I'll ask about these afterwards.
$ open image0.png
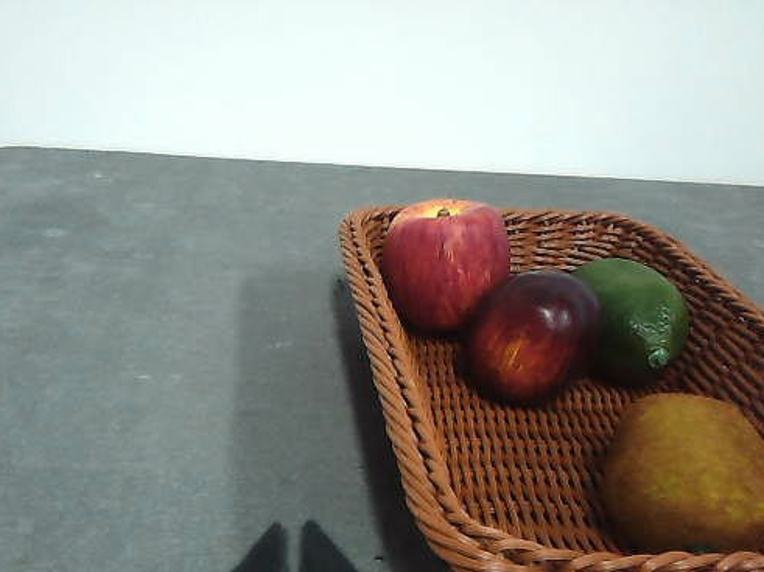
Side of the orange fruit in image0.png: right.
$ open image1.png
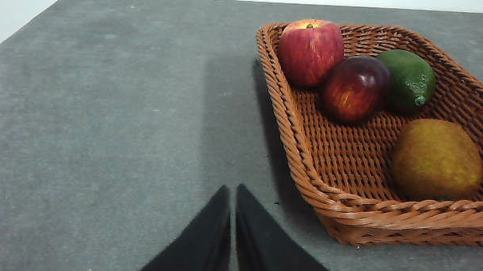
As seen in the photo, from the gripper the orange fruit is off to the right.
